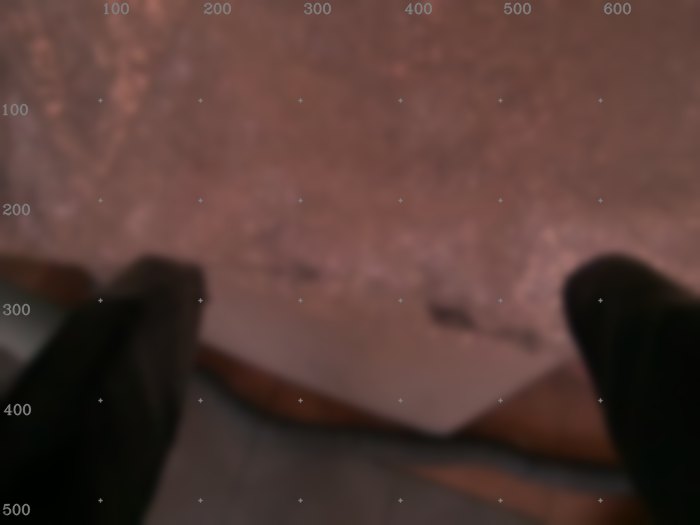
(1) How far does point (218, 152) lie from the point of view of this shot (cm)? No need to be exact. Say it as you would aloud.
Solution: fifteen centimetres
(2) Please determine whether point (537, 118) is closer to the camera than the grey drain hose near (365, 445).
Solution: yes
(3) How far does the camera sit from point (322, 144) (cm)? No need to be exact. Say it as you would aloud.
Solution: fifteen centimetres
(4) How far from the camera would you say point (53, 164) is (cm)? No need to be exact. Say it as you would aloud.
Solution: seventeen centimetres
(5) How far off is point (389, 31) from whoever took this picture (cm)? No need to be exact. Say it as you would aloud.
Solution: twelve centimetres
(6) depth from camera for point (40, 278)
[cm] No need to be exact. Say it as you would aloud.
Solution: eighty-nine centimetres
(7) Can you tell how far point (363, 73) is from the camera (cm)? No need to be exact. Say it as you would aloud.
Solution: thirteen centimetres
